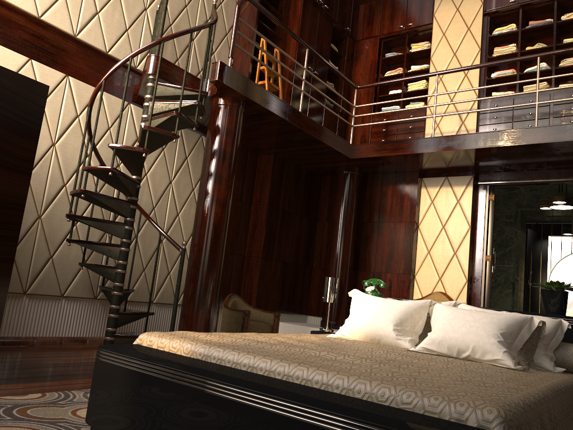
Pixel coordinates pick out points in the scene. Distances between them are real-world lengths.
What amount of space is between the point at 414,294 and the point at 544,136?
7.14 feet

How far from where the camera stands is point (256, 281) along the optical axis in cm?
558

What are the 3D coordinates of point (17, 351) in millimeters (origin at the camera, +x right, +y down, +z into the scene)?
(-1857, 945, 3428)

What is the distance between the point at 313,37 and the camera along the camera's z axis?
6139mm

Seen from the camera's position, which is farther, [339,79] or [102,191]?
[339,79]

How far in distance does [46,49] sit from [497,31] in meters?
4.88

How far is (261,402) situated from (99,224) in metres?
2.77

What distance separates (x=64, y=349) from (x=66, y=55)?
2372 mm

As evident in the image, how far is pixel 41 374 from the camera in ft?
9.15

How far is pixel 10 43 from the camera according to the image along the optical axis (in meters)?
3.76

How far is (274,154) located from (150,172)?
1.63 meters

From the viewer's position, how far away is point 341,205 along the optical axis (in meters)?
5.92

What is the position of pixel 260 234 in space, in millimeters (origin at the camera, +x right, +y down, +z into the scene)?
(-298, 228, 5687)

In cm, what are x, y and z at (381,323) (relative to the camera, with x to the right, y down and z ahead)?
(51, 58, 267)

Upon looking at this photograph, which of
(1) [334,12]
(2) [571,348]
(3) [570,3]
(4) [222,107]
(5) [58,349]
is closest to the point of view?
(2) [571,348]

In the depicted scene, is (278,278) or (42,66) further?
(278,278)

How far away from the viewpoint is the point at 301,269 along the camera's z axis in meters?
6.25

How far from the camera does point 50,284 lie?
391 cm

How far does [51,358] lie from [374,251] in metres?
3.77

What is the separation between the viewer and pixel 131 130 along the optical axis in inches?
178

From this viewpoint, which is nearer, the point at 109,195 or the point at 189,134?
the point at 109,195

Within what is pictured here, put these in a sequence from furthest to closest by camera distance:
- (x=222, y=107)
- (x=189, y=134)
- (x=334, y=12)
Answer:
(x=334, y=12), (x=189, y=134), (x=222, y=107)

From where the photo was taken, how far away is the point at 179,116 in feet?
12.1
